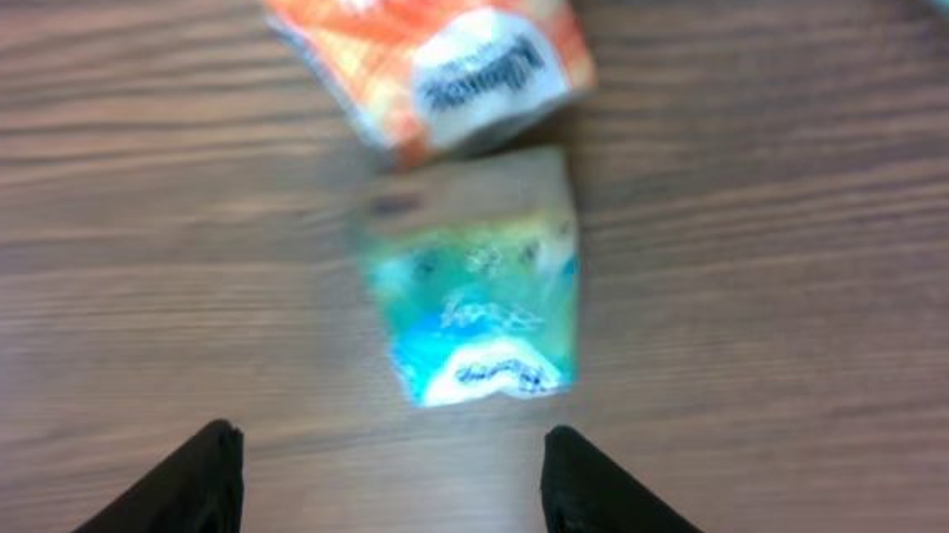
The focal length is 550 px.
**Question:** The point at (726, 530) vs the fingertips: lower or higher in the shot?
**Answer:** lower

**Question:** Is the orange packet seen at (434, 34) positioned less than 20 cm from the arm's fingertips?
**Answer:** yes

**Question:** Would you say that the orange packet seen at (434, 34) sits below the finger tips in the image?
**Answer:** no

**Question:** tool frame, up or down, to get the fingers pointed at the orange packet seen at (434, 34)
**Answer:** up

